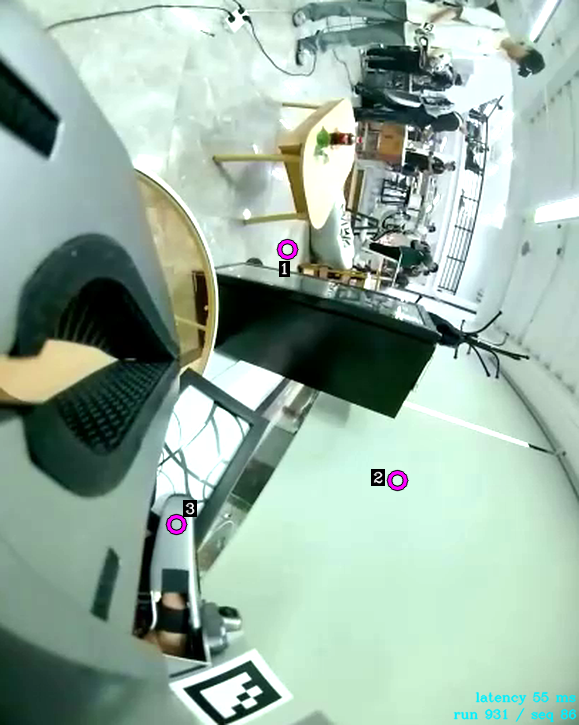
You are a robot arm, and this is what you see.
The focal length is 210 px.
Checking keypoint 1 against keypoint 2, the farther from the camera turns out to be keypoint 1.
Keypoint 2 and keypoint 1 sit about 180.2 centimeters from each other.
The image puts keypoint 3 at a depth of 12.9 centimeters.
